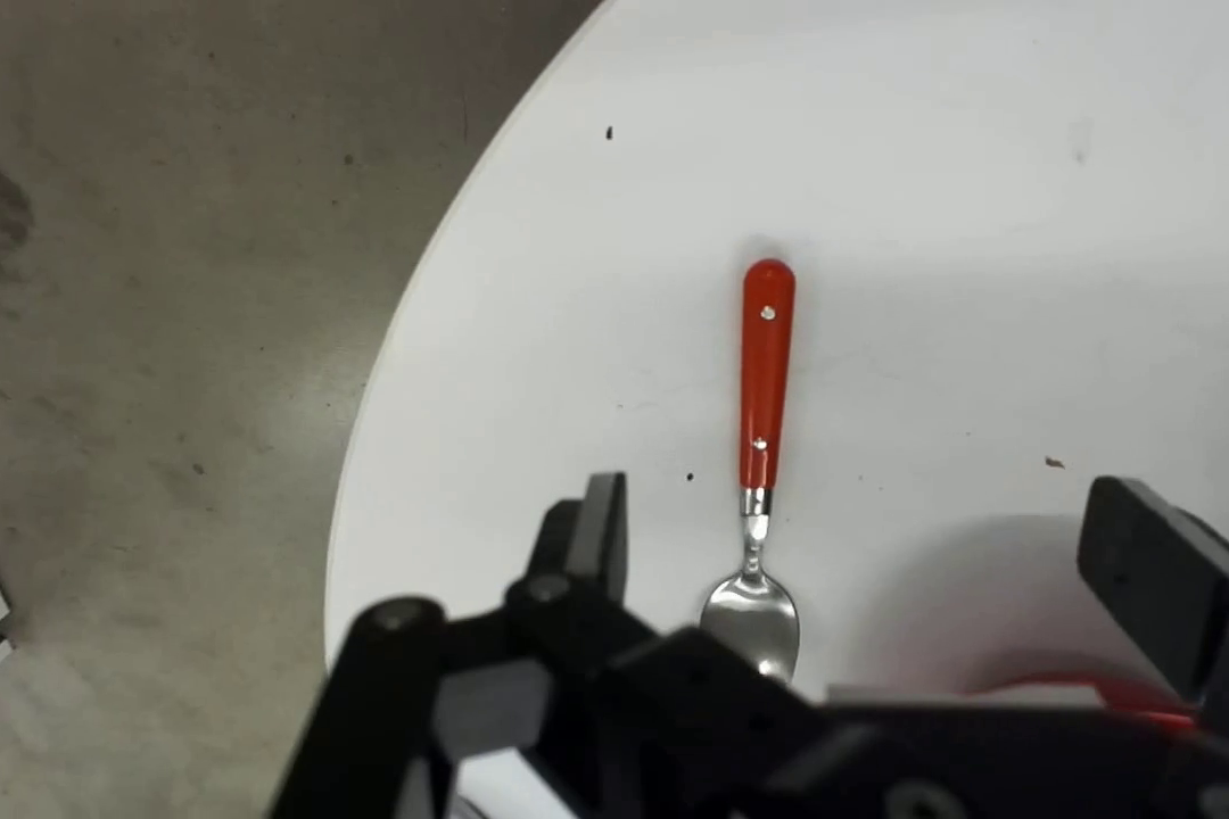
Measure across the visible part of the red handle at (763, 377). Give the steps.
True size ≈ 8.5 cm
Edge pixels: (756, 489), (771, 259)
Size in pixels = √((771 − 756)² + (489 − 259)²) = 230 px
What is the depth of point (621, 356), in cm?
29.9
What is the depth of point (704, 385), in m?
0.302
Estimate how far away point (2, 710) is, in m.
1.446
